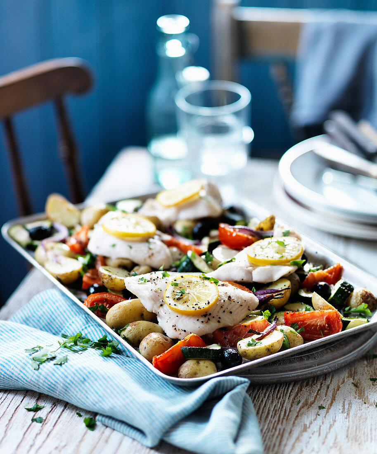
Q1. Measure longest side of the lemon slice on fish at pixel (x=275, y=251). (in millimeters) Just the number.
A1. 57

Q2. How much length does the roasted tomato wedge at pixel (x=239, y=332) have in millimeters? Just the number.
A2. 52

Q3. open gripper how much for the lemon slice at pixel (x=190, y=294) in millimeters? Just the number.
A3. 51

Q4. Please estimate the real-world length of the glass bottle, taking its longest visible dimension. (in millimeters) Just the number.
A4. 248

Q5. Edge to edge, how wide is the drinking glass at pixel (x=215, y=125) in millimeters? Just the number.
A5. 103

Q6. depth of the glass bottle
(in millimeters) Just the number.
A6. 1178

Q7. What's the length of the vector from the drinking glass at pixel (x=215, y=125) to the lemon slice at pixel (x=190, y=294) in millimeters? Just the number.
A7. 449

